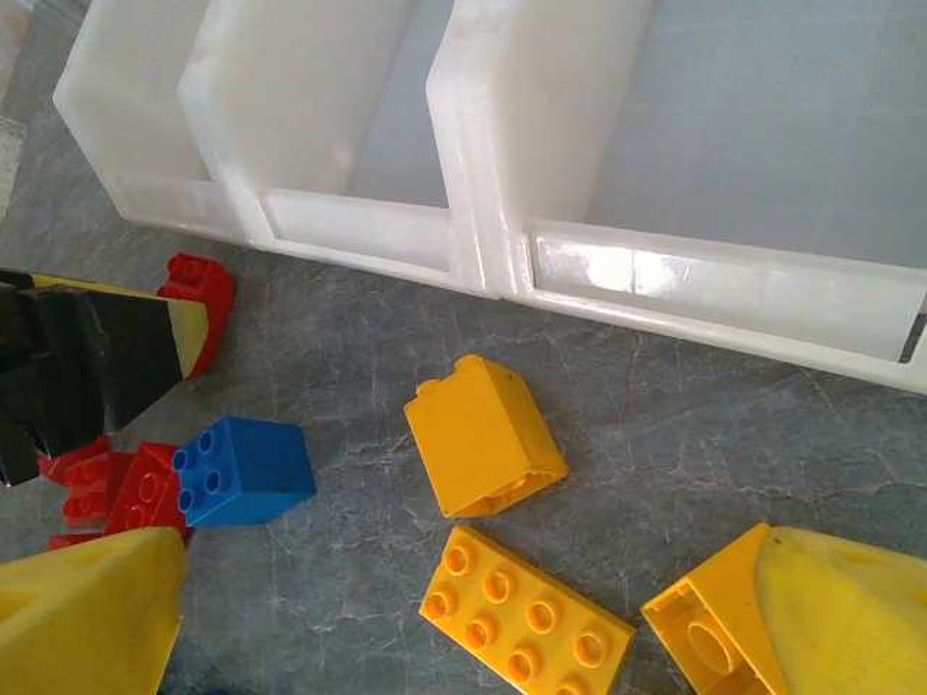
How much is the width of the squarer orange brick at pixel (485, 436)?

Approx. 4.1 cm.

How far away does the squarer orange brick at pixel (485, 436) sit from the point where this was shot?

Approx. 16.6 cm.

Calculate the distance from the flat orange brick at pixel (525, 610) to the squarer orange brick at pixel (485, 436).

Approx. 5.4 cm.

